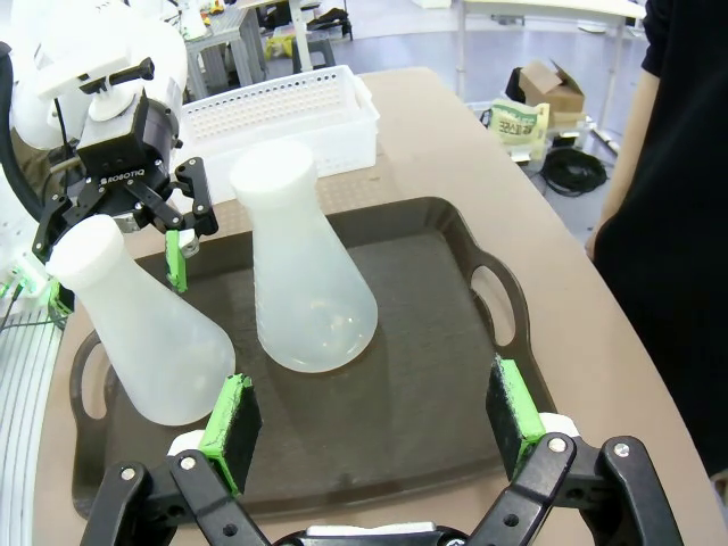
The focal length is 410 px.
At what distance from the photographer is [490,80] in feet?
9.19

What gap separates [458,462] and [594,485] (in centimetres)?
20.6

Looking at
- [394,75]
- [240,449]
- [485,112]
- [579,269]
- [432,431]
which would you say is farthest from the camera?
[485,112]

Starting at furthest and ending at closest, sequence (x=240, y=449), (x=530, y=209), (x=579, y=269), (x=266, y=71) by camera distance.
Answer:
(x=266, y=71), (x=530, y=209), (x=579, y=269), (x=240, y=449)

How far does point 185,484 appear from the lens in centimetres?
8.3

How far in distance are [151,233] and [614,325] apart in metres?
0.54

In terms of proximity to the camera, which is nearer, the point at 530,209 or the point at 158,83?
the point at 158,83

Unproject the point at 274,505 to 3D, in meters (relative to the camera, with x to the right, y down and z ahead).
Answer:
(-0.065, 0.159, 0.263)

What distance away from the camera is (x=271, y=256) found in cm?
26.0

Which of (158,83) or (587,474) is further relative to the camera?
(158,83)

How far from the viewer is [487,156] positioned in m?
0.52

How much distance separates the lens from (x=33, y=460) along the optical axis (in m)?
0.42

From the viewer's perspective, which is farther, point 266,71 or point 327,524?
point 266,71

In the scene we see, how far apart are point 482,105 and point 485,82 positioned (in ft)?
2.68

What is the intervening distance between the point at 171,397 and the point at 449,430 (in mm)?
210

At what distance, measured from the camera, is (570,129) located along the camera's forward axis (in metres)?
1.98

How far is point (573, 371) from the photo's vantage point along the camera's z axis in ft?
1.03

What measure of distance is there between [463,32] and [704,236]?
1732 millimetres

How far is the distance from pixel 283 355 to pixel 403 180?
27.8cm

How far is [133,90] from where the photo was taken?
25.9 cm

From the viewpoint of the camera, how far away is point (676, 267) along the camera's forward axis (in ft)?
0.95

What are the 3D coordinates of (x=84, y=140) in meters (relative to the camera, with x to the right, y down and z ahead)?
(-0.204, -0.105, 0.239)

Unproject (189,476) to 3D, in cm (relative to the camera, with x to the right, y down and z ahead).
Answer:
(-4.2, 4.6, 8.6)
